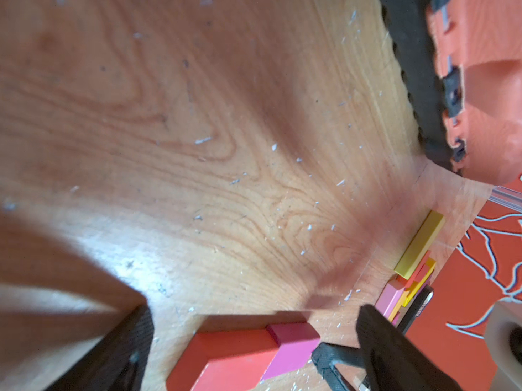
lateral delta fingertips to the red block at (230, 352)
Measure in cm. Answer: 1.0 centimetres left
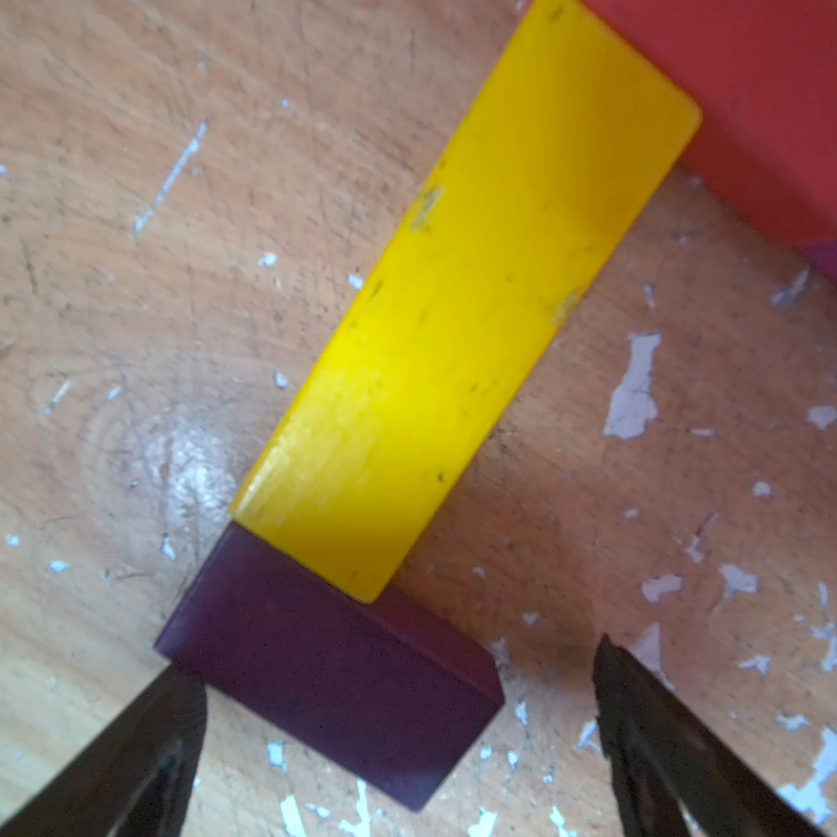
lateral delta fingertips to the dark purple block at (326, 688)
Measure in cm. Answer: 1.5 centimetres left
